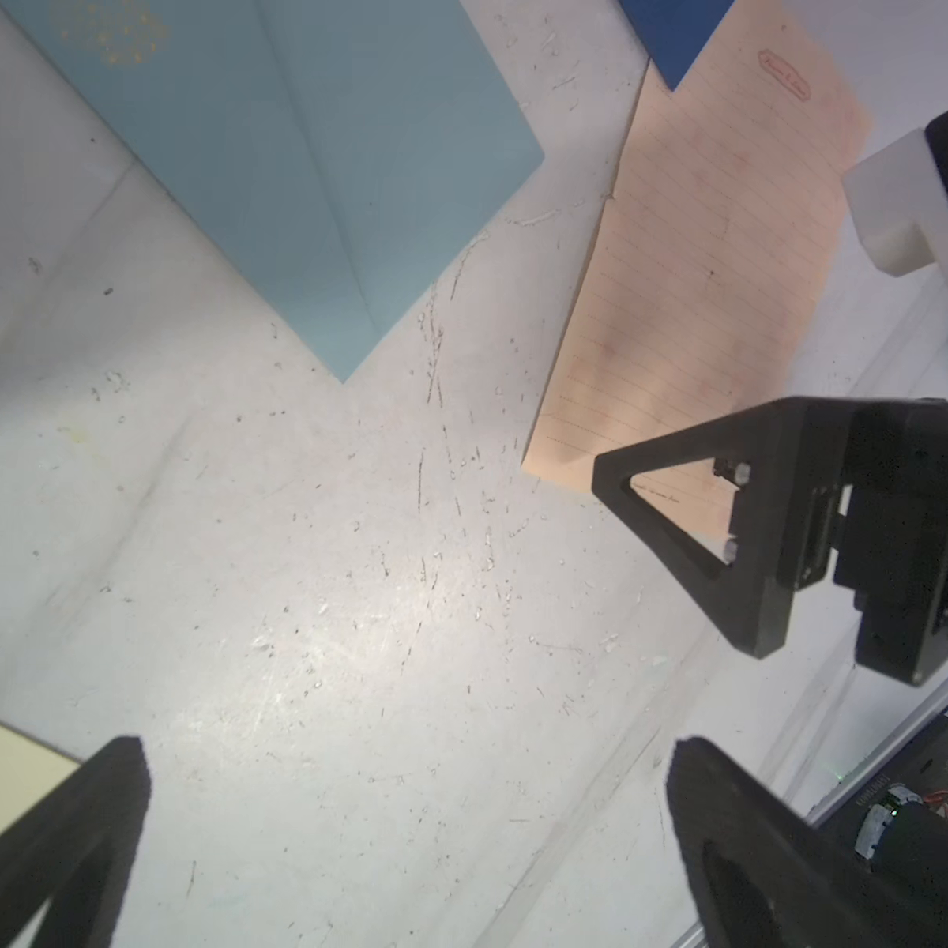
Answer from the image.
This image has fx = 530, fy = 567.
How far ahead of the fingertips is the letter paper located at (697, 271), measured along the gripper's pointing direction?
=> Approximately 18.7 centimetres
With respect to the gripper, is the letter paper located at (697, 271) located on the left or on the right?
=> Right
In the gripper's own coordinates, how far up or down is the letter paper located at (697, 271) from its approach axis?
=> Up 5.4 centimetres
